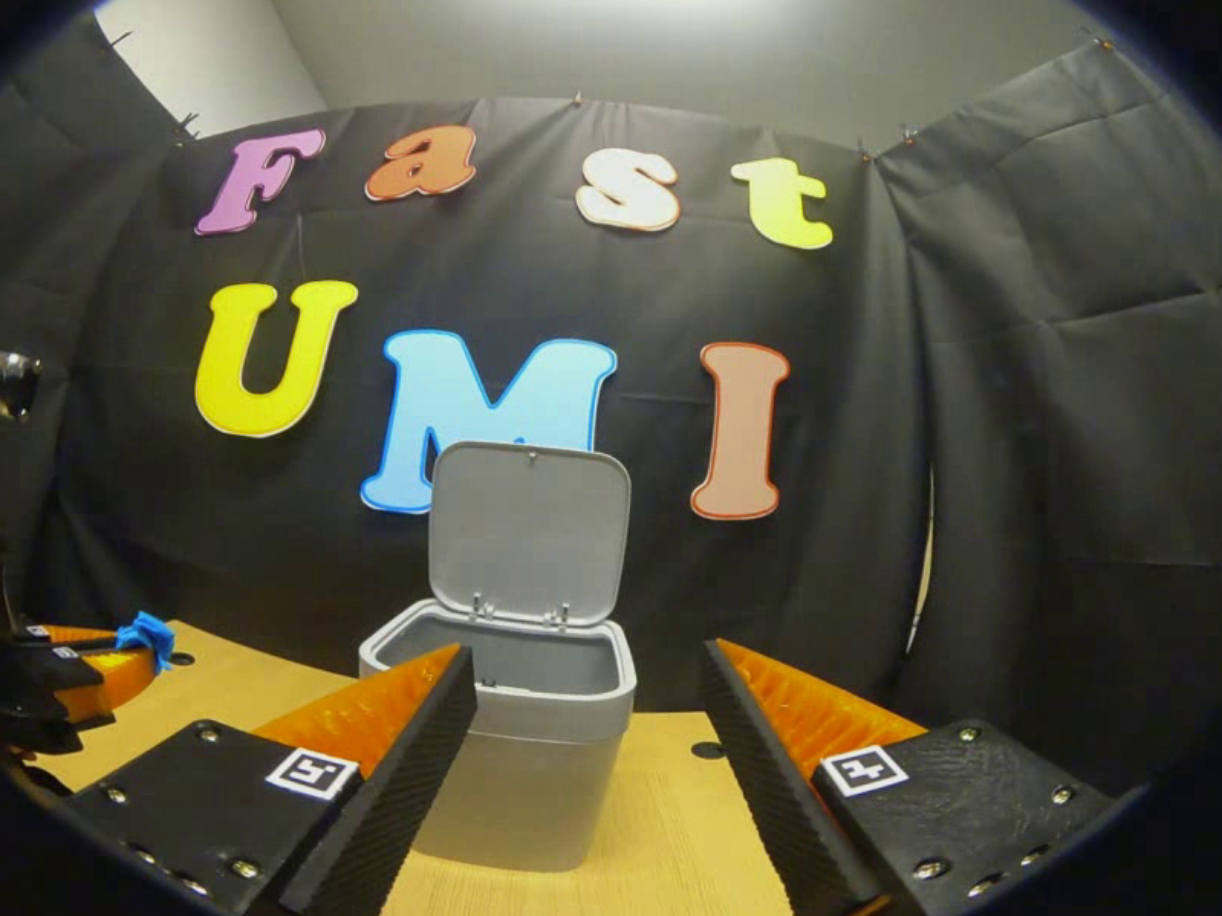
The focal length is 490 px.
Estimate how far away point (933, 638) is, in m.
0.608
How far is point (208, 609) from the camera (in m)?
0.667
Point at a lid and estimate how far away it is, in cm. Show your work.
Pixel: (531, 502)
Opposite edges: (428, 523), (625, 542)
Apparent size = √((625 − 428)² + (542 − 523)²) = 198 px
Real size ≈ 20.1 cm
Distance from the camera = focal length × real size ÷ apparent size = 490 × 20.1 ÷ 198 = 49.7 cm
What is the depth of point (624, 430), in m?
0.721
